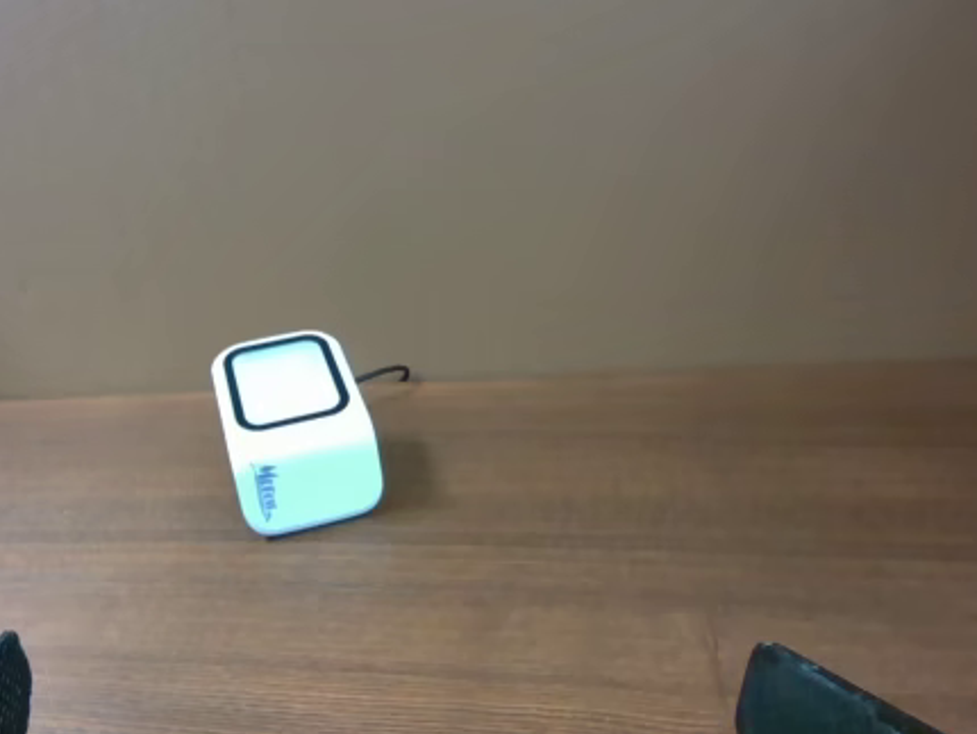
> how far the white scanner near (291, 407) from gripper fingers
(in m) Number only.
0.371
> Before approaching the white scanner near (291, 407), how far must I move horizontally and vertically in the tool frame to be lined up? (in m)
left 0.060; down 0.120
